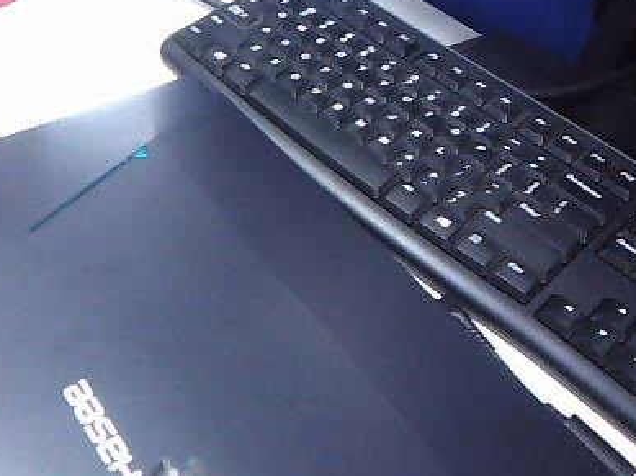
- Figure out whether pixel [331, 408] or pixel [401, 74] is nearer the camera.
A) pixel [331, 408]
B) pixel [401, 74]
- A
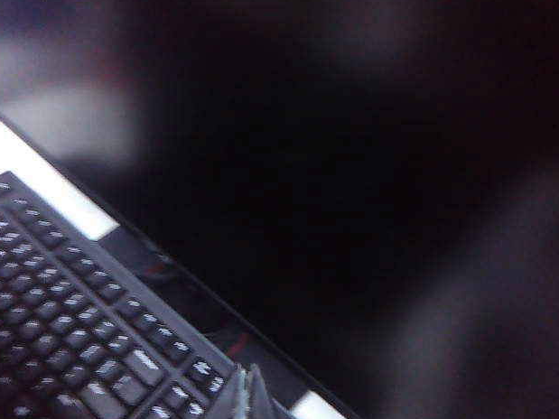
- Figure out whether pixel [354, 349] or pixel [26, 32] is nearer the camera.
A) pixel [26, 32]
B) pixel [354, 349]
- B
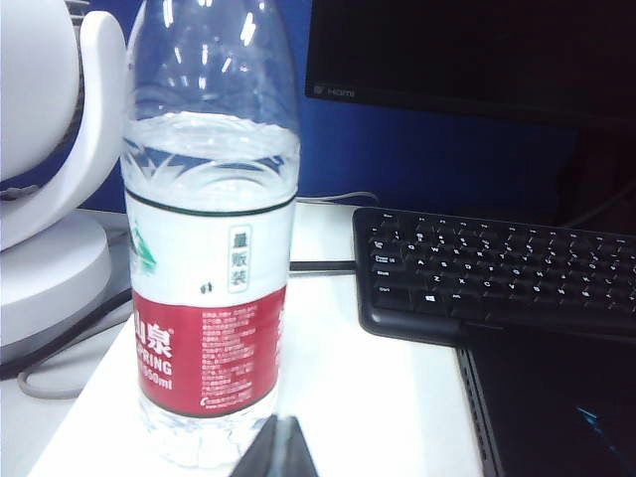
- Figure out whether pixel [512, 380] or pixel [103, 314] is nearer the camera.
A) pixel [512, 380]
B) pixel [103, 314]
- A
